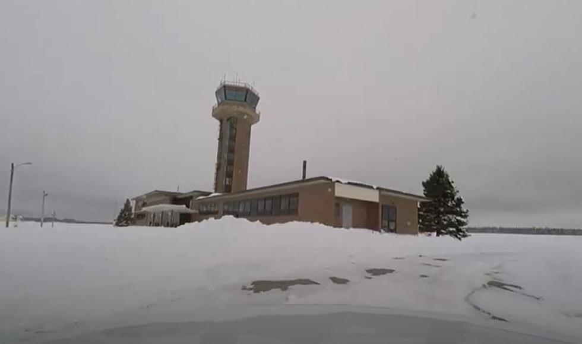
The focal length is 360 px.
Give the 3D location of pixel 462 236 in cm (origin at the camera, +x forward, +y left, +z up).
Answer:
(3297, -1554, -582)

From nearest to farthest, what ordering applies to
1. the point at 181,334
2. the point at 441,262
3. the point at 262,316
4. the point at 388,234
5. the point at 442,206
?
the point at 181,334 < the point at 262,316 < the point at 441,262 < the point at 388,234 < the point at 442,206

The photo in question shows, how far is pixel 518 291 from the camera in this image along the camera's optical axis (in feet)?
23.3

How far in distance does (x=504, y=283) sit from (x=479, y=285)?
0.83 m

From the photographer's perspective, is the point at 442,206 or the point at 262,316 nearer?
the point at 262,316

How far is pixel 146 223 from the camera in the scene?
4688 centimetres

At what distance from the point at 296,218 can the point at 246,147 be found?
25.9m

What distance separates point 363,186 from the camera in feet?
73.1

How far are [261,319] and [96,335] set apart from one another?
1.98 meters

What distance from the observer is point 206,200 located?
35.8 meters

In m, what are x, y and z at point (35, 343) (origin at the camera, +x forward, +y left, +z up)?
(3.92, 2.75, -1.85)

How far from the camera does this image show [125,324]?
4605mm

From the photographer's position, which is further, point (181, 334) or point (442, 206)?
point (442, 206)

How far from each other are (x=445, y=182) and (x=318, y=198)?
60.9 feet

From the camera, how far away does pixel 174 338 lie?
159 inches

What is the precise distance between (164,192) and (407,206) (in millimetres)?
30182

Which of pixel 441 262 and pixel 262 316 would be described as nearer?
pixel 262 316

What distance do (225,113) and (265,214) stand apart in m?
24.8

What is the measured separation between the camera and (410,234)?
85.3ft

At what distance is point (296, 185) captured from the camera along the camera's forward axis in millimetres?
22859

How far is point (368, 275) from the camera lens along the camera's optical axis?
26.8 ft

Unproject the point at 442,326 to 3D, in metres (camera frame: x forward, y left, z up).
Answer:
(4.79, -1.99, -2.03)

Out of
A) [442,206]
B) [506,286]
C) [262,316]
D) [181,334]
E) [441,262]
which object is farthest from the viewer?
[442,206]
